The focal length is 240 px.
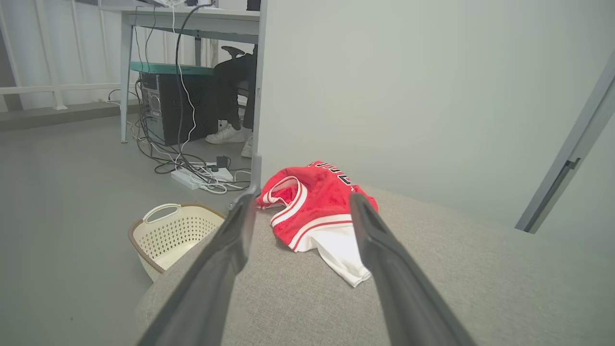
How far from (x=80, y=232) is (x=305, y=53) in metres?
1.02

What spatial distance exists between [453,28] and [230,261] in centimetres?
82.9

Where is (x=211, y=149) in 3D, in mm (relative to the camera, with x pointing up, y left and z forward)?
(265, 710, 1751)

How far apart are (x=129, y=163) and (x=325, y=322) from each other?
61.79 inches

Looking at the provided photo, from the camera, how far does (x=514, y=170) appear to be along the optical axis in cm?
68.2

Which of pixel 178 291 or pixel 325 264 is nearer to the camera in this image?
pixel 178 291

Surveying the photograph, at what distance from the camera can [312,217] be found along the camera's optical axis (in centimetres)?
34.8

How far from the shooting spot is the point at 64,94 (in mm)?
1822

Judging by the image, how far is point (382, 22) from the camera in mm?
683

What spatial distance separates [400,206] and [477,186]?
0.43m

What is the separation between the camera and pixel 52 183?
105.6 cm

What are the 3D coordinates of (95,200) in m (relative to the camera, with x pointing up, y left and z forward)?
(-0.067, 0.924, 1.001)

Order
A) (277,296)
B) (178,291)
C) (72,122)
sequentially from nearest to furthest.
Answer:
(178,291), (277,296), (72,122)

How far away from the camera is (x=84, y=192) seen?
103.8cm

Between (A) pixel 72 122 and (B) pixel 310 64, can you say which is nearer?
(B) pixel 310 64

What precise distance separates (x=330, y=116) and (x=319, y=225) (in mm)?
590

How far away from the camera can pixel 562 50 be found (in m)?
0.55

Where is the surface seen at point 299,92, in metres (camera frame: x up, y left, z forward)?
(0.336, 0.028, 0.861)

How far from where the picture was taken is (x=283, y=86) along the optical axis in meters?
0.88

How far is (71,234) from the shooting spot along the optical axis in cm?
80.4

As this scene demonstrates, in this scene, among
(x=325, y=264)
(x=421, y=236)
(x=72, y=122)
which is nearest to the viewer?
(x=325, y=264)

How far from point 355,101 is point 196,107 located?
1.43 meters

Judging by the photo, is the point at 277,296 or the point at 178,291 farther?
the point at 277,296
